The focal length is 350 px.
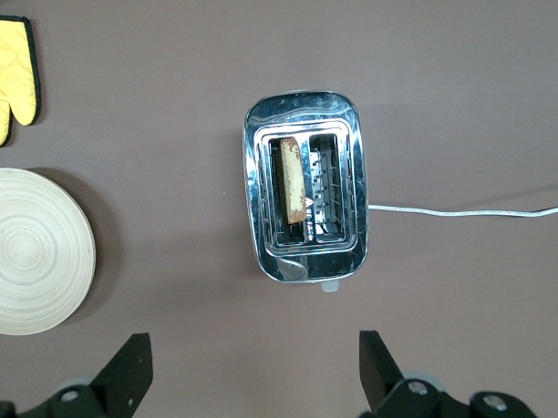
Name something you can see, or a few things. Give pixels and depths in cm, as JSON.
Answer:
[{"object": "toaster", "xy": [307, 186], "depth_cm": 45.8}]

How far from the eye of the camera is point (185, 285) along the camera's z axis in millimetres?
660

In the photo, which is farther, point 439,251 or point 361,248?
point 439,251

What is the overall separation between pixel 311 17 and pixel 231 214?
369 mm

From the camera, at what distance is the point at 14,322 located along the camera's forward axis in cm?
64.3

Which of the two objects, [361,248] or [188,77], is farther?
[188,77]

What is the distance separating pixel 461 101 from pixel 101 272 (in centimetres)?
72.4

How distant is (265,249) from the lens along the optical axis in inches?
18.24

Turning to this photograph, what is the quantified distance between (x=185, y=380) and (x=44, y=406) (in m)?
0.653

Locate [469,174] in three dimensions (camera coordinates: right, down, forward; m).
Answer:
(0.337, -0.061, 0.622)

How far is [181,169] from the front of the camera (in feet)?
2.090

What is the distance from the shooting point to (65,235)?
63.3 centimetres

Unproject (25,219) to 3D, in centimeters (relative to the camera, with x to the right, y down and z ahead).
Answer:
(-46.1, 2.0, 63.8)

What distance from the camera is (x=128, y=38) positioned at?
0.614 metres

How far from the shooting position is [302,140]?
44.8cm

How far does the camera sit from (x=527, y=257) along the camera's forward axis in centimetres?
63.5

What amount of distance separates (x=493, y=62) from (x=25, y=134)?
84.1 centimetres
